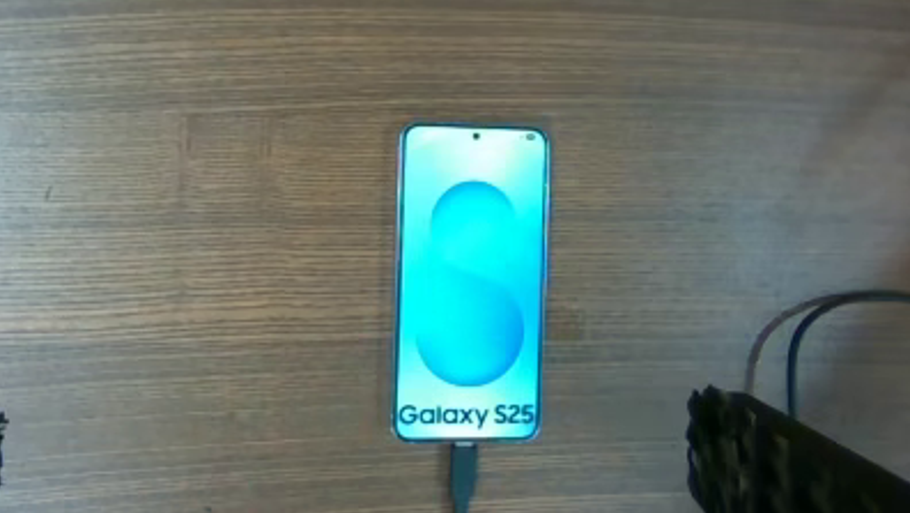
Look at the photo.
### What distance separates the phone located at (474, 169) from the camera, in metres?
0.347 metres

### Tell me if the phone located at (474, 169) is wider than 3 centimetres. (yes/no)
yes

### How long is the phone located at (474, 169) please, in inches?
5.7 inches

